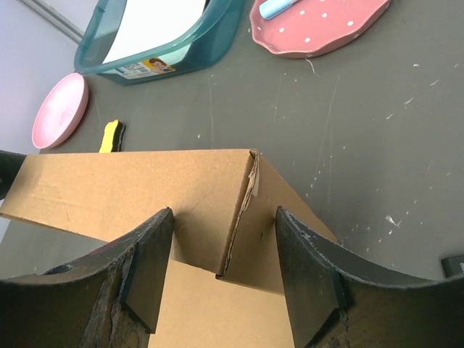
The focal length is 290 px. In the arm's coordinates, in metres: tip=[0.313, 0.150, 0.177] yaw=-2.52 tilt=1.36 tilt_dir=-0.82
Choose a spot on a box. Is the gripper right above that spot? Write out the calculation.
Box: at (222, 193)
Where the gripper would land: (224, 214)
Offset right in the picture ≈ 0.009 m
Offset up in the picture ≈ 0.004 m
Picture right, in the arm's axes = (cos(yaw), sin(yaw)) = (cos(-2.52), sin(-2.52)) = (-0.813, -0.582)
Picture up, in the arm's axes = (-sin(yaw), cos(yaw)) = (0.582, -0.813)
Move = offset right × picture right + offset up × picture up = 0.009 × (-0.813, -0.582) + 0.004 × (0.582, -0.813) = (-0.005, -0.008) m
Goal = tip + move = (0.313, 0.150) + (-0.005, -0.008) = (0.308, 0.142) m
Distance to move = √((-0.005)² + (-0.008)²) = 0.009 m
Lined up (within 0.02 m)? 0.009 < 0.02, so yes
